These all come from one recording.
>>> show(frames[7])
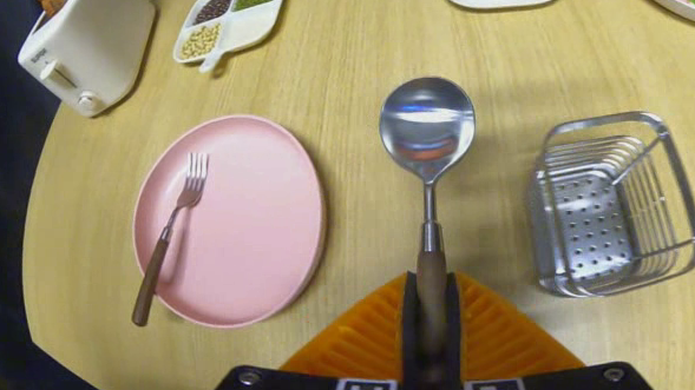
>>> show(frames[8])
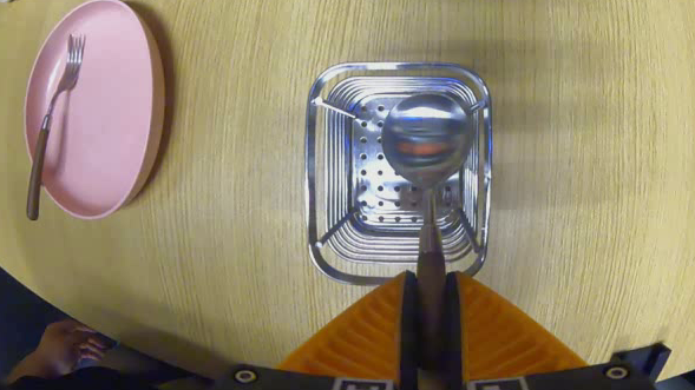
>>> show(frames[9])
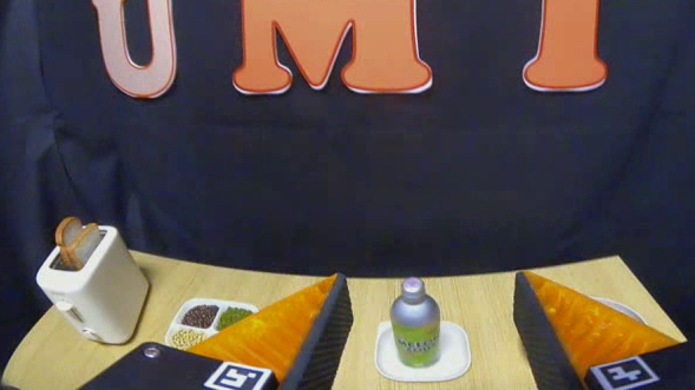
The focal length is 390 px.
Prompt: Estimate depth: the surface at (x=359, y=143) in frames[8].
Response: Somewhere near 25.1cm.

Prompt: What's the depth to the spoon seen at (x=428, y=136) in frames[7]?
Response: Roughly 16.3cm from the viewpoint.

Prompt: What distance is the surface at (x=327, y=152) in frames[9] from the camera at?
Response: 73.5cm from the camera.

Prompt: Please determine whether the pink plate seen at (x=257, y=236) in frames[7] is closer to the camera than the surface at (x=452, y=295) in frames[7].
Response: no

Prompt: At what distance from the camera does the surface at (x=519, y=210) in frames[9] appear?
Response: Its depth is about 71.8cm.

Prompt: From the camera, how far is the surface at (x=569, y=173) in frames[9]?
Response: 65.6cm or so.

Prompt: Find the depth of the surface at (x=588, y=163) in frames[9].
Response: That's 63.6cm.

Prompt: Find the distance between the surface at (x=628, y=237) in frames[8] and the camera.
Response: 22.5cm or so.

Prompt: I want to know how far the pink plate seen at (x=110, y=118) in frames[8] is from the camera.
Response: 29.6cm from the camera.

